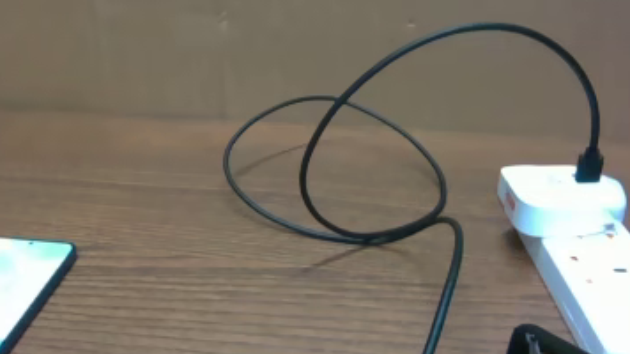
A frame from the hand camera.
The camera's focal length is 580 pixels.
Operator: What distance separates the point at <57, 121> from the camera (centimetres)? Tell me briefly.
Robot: The depth of the point at <57, 121> is 63.5 cm.
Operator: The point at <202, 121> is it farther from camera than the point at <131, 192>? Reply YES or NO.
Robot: YES
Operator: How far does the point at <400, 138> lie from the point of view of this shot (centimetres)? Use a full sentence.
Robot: The camera is separated from the point at <400, 138> by 59.7 cm.
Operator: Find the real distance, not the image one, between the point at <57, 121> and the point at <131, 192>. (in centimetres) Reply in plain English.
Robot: Straight-line distance, the point at <57, 121> to the point at <131, 192>: 20.9 cm.
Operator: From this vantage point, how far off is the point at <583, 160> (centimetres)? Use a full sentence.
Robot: Relative to the camera, the point at <583, 160> sits at a depth of 40.9 cm.
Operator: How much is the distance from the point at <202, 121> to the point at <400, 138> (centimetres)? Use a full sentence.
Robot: The estimated distance from the point at <400, 138> to the point at <202, 121> is 21.6 cm.
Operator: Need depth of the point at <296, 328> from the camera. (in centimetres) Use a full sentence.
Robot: As far as I can tell, the point at <296, 328> is 35.9 cm from the camera.
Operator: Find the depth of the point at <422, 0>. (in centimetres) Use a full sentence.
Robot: Looking through the camera, the point at <422, 0> is about 56.2 cm away.
